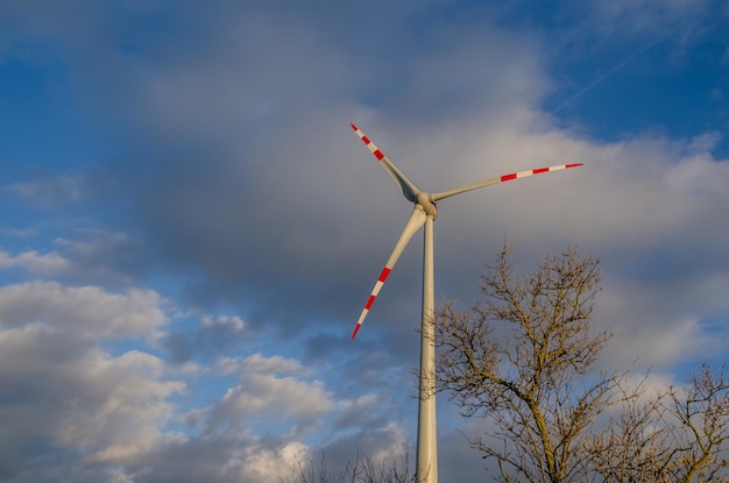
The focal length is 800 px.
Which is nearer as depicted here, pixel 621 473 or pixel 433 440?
pixel 621 473

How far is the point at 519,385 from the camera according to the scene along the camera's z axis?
1060 inches

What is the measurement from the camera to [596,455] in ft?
80.8

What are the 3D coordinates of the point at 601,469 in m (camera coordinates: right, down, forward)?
(7.24, 6.98, 24.34)

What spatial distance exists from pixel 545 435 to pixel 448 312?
629cm

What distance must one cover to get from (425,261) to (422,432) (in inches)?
373

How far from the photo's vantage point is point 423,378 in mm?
32781

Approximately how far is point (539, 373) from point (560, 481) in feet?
12.2

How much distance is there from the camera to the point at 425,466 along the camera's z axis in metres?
32.6

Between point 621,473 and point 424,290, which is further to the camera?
point 424,290

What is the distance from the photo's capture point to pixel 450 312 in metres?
30.0

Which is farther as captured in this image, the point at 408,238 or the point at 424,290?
the point at 408,238

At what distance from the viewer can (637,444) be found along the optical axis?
24891mm

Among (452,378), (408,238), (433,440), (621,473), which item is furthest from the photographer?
(408,238)

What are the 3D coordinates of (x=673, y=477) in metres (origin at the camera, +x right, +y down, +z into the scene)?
(9.84, 7.53, 25.36)

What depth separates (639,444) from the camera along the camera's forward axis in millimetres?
24875

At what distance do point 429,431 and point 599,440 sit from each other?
9.87 meters

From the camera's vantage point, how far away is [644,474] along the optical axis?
24.0 metres

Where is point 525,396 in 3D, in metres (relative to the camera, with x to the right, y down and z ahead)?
(5.40, 5.19, 26.69)

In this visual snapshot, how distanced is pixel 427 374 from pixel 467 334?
12.5 ft

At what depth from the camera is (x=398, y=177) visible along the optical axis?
161 feet

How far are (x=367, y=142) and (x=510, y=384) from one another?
27717mm

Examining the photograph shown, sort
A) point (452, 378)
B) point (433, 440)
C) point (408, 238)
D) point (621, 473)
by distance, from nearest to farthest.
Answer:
point (621, 473) < point (452, 378) < point (433, 440) < point (408, 238)
